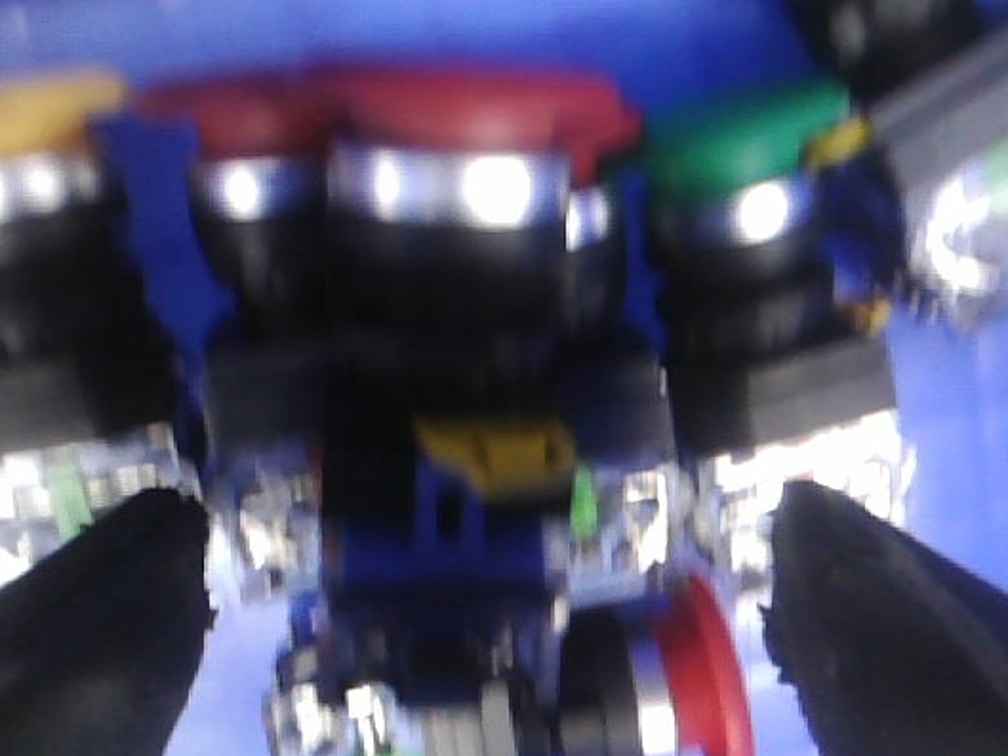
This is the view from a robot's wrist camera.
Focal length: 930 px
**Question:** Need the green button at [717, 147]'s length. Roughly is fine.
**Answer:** 3 centimeters

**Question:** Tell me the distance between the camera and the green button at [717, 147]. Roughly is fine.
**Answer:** 14 centimeters

